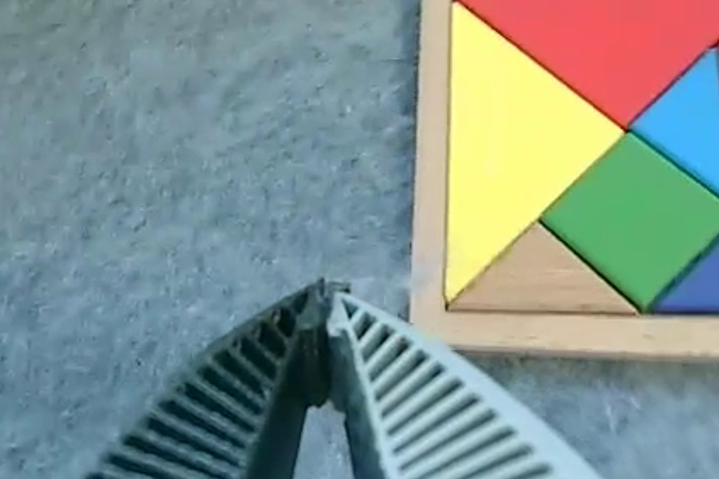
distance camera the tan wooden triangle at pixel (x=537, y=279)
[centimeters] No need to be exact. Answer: Around 20 cm.
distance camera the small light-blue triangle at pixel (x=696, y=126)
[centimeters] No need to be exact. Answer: Around 20 cm.
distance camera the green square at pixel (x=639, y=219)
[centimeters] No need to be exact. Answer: Around 20 cm.
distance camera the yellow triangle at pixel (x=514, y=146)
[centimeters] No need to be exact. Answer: Around 21 cm.
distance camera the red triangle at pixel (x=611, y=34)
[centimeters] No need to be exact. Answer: Around 22 cm.
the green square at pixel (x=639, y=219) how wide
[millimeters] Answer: Around 34 mm.
